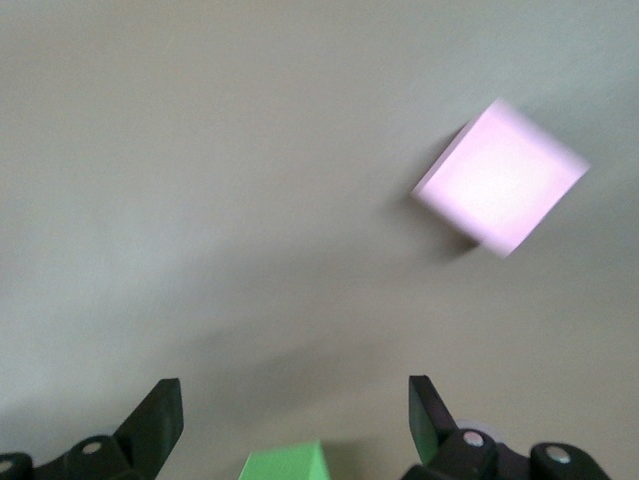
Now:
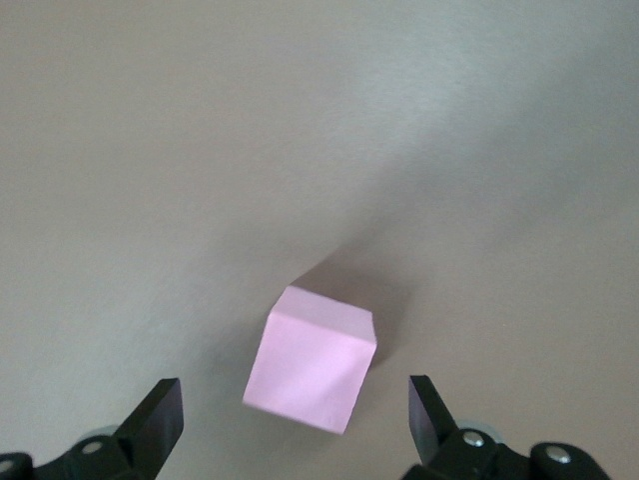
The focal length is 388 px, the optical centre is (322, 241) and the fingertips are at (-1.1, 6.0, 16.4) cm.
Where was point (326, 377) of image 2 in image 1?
[517, 191]
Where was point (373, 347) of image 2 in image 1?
[581, 172]
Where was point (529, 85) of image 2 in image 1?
out of view
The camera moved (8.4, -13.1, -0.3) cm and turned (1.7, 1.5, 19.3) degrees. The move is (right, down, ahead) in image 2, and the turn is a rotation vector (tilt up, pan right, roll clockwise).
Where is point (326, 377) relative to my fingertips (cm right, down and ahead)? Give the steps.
Match in image 1: (517, 191)
Lens distortion: small
Without the rotation = (517, 191) rotated by (-1.7, -1.5, -19.3) degrees = (479, 144)
Disparity in y = 144 - 377 = -233 px
Pixels from centre = 144 - 241 = -97 px
Depth = (focal length · move down - pixels from centre · move ahead) / disparity = (388 · (-13.1) - (-97) · (-0.3)) / (-233) = (-5082.8 - 29.1) / (-233) = -5111.9 / (-233) = 21.9 cm
Right of the camera = (x - centre x) · depth / focal length = (326 - 322) · 21.9 / 388 = 0.2 cm
Down from the camera = (y - centre y) · depth / focal length = (377 - 241) · 21.9 / 388 = 7.7 cm
Offset = (right, down, depth) - fingertips = (0.2, 7.7, 21.9) - (-1.1, 6.0, 16.4) = (1.3, 1.7, 5.5) cm
Would closing now pinch that exact spot? no
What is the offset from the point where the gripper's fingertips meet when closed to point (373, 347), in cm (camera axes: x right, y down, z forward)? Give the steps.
Match in image 1: (581, 172)
Lens distortion: small
Without the rotation = (581, 172) rotated by (-1.7, -1.5, -19.3) degrees = (530, 107)
Disparity in y = 107 - 347 = -240 px
Pixels from centre = 107 - 241 = -134 px
Depth = (focal length · move down - pixels from centre · move ahead) / disparity = (388 · (-13.1) - (-134) · (-0.3)) / (-240) = (-5082.8 - 40.2) / (-240) = -5123 / (-240) = 21.3 cm
Right of the camera = (x - centre x) · depth / focal length = (373 - 322) · 21.3 / 388 = 2.8 cm
Down from the camera = (y - centre y) · depth / focal length = (347 - 241) · 21.3 / 388 = 5.8 cm
Offset = (right, down, depth) - fingertips = (2.8, 5.8, 21.3) - (-1.1, 6.0, 16.4) = (3.9, -0.2, 4.9) cm
Would closing now pinch that exact spot? no
